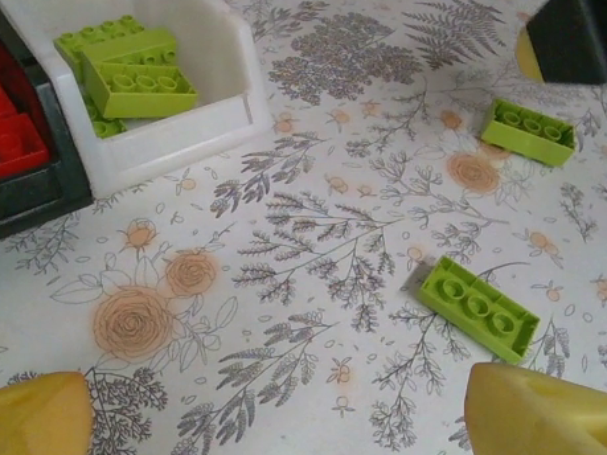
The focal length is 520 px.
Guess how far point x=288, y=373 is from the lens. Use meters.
I'd estimate 0.265m.

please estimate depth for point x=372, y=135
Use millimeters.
About 386mm from the camera.

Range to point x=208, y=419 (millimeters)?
Around 242mm.

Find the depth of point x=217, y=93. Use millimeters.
It's about 346mm away.

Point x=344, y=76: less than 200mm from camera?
No.

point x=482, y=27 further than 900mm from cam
No.

